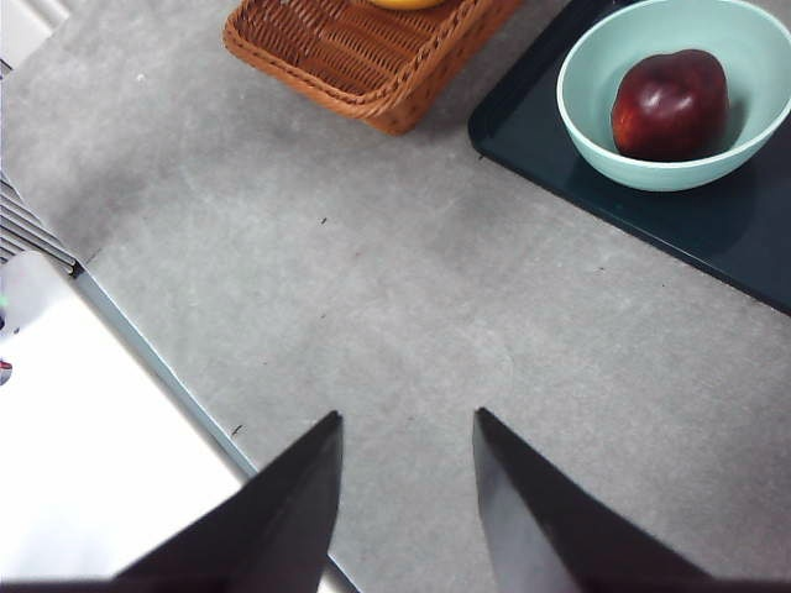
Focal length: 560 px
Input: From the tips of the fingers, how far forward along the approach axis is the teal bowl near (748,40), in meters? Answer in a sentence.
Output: Measured along the approach axis, the fingertips are short of the teal bowl near (748,40) by 0.235 m.
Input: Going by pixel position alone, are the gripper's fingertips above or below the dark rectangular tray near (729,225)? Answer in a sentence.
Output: In the photo, the gripper's fingertips are below the dark rectangular tray near (729,225).
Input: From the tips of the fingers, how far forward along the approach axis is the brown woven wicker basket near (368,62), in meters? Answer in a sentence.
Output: Measured along the approach axis, the fingertips are short of the brown woven wicker basket near (368,62) by 0.380 m.
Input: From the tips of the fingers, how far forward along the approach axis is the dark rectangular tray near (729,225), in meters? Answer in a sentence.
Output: Measured along the approach axis, the fingertips are short of the dark rectangular tray near (729,225) by 0.203 m.
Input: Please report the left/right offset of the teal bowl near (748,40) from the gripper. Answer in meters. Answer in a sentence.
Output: The sideways correction needed to align the end effector with the teal bowl near (748,40) is 0.190 m to the right.
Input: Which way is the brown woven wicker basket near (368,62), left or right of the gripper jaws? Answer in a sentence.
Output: With respect to the fingers, the brown woven wicker basket near (368,62) is located on the left.
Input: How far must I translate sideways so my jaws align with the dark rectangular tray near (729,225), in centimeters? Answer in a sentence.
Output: Laterally, the dark rectangular tray near (729,225) lies away from the gripper tips by 18.2 cm to the right.
